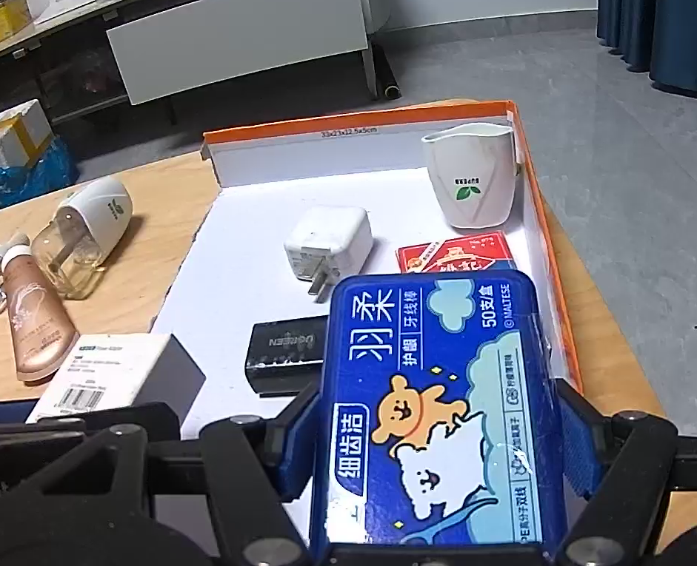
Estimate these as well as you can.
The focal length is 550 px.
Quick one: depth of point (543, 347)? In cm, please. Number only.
12.3
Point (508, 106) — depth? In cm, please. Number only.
33.8
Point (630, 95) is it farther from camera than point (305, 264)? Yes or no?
yes
